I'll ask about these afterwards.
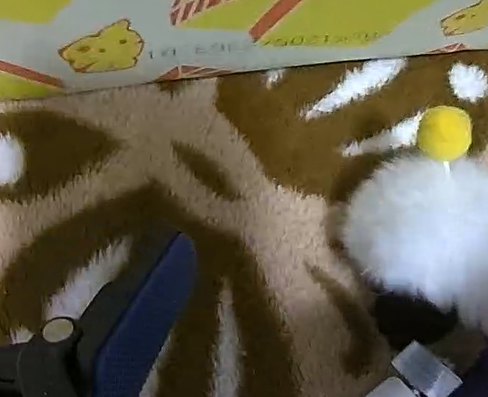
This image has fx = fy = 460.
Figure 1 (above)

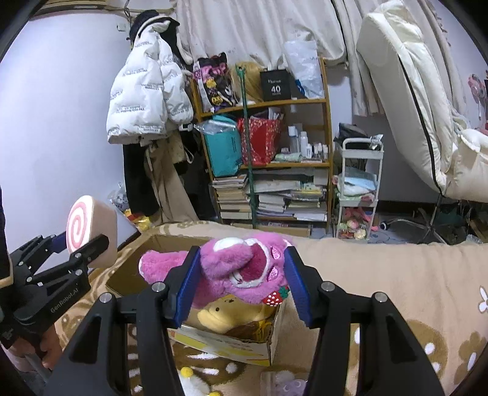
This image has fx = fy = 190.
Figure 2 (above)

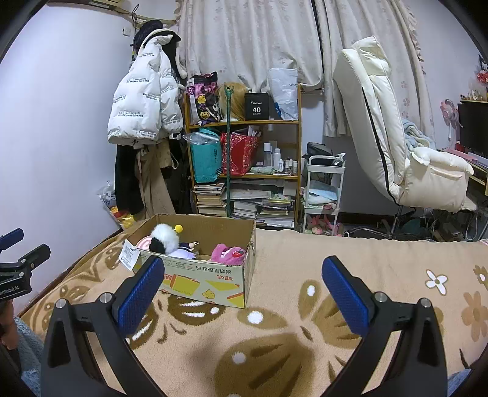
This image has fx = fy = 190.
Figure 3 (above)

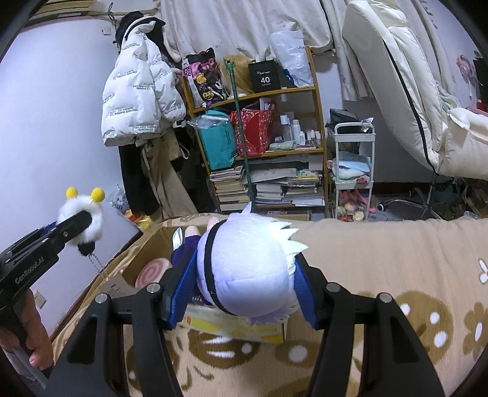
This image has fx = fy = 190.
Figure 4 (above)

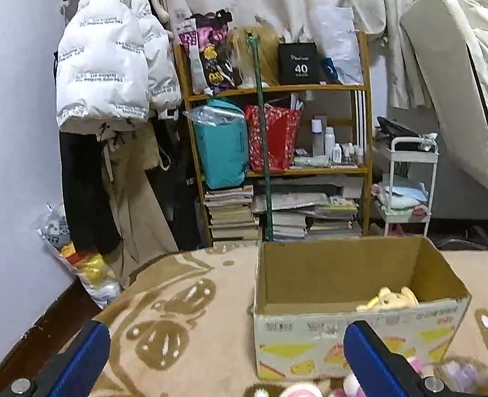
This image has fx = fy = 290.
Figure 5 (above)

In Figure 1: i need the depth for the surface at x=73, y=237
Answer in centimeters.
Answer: 14.8 cm
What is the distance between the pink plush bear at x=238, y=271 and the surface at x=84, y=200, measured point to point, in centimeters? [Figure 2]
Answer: 18.6 cm
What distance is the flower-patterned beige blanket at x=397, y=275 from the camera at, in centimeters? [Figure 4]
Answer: 23.7 cm
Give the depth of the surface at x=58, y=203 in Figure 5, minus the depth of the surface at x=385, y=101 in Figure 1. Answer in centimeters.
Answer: 88.1 cm
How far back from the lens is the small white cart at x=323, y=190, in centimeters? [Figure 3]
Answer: 101.8 cm
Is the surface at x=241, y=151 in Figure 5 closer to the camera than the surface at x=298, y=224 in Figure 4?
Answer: no
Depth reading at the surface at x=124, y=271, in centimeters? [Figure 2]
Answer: 24.7 cm
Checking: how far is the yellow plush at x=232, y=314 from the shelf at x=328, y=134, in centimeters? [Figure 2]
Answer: 85.2 cm
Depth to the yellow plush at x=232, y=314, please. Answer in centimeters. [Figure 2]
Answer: 23.0 cm
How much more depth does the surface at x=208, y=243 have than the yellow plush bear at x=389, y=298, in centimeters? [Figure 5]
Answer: 89.8 cm
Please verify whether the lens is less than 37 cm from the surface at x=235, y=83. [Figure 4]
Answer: no
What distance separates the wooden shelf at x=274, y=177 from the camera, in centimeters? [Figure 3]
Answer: 110.1 cm
